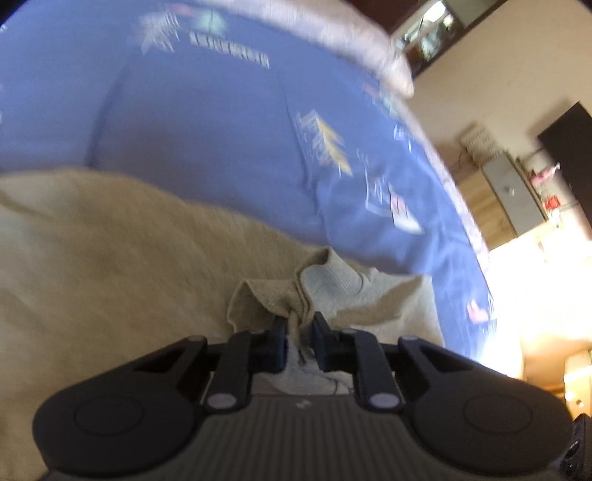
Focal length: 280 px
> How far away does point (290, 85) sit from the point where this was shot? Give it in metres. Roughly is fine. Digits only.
0.43
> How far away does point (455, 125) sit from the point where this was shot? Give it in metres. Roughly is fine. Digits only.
1.57
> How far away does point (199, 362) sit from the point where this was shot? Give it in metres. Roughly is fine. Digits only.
0.08
